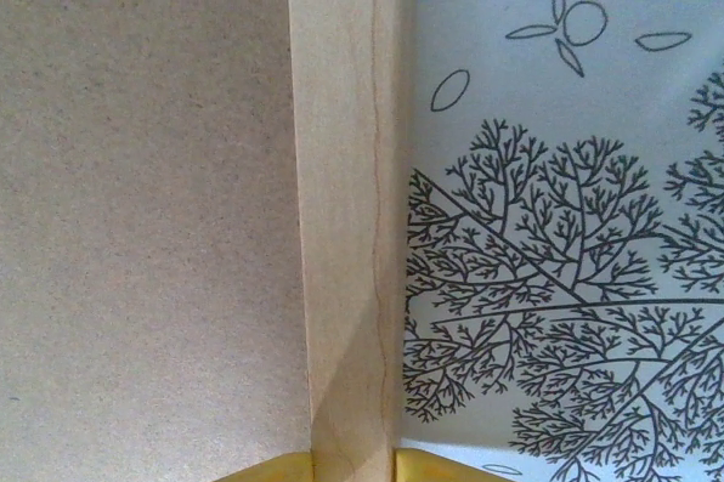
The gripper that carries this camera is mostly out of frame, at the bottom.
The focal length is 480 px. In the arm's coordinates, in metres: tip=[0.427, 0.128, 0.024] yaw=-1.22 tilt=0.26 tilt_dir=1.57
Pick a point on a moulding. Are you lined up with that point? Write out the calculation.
Moulding: at (343, 219)
Where the gripper would land: (352, 469)
Offset right in the image ≈ -0.001 m
Offset up in the image ≈ 0.049 m
Image right, in the arm's axes = (cos(yaw), sin(yaw)) = (cos(-1.22), sin(-1.22)) = (0.344, -0.939)
Image up, in the arm's axes = (-sin(yaw), cos(yaw)) = (0.939, 0.344)
Move = offset right × image right + offset up × image up = -0.001 × (0.344, -0.939) + 0.049 × (0.939, 0.344) = (0.046, 0.018) m
Goal = tip + move = (0.427, 0.128) + (0.046, 0.018) = (0.473, 0.146) m
Length of the move = √(0.046² + 0.018²) = 0.049 m
Lined up (within 0.02 m)? 0.049 ≥ 0.02, so no
